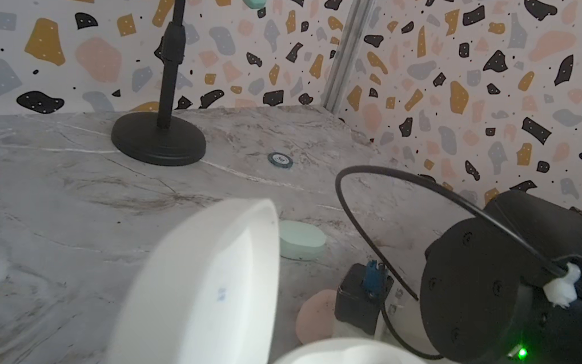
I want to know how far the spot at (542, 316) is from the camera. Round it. 13 cm.
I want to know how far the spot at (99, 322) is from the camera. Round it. 32 cm.
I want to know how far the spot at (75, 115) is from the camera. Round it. 56 cm.
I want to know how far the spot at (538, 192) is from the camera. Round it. 65 cm.
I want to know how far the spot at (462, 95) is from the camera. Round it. 73 cm.
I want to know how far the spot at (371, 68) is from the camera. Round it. 87 cm.
